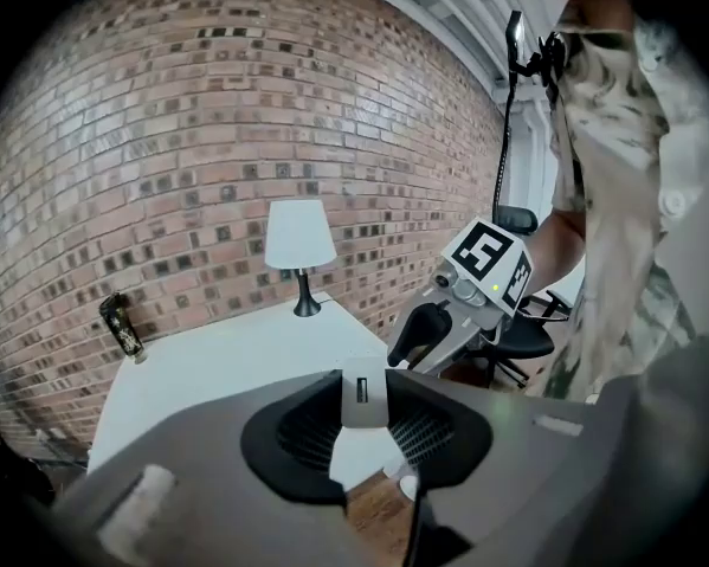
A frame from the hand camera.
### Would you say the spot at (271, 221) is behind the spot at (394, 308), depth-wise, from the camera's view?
No.

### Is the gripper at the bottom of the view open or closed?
Open.

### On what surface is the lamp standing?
A white tabletop.

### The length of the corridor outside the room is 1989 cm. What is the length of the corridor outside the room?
The corridor outside the room is 1989 cm long.

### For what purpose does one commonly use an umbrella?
An umbrella is commonly used to keep oneself dry in the rain.

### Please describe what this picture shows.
A wide-angle view past a gripper's black fingers shows a lamp and a dark patterned cylindrical object near a brick wall, with a person in patterned clothing and a second gripper-like device bearing black-and-white markers on the right.

